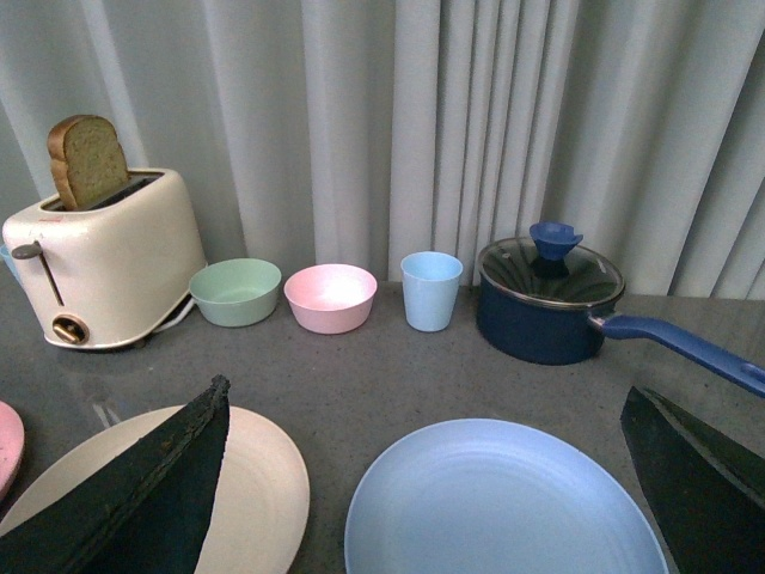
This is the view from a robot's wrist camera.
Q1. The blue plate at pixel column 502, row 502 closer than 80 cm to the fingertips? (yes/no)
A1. yes

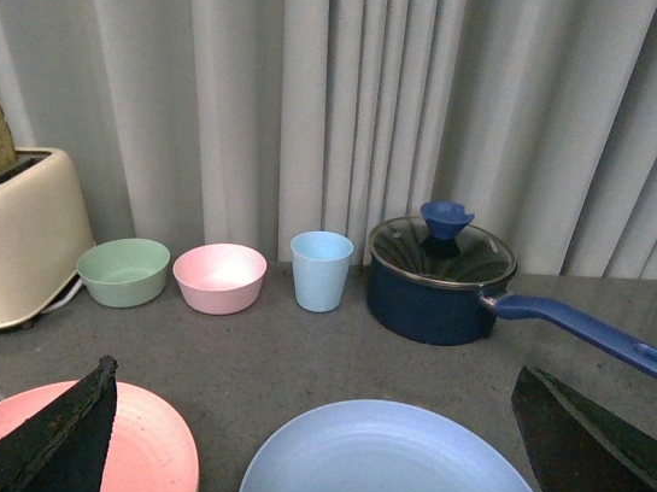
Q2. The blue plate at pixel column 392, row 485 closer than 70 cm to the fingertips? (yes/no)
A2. yes

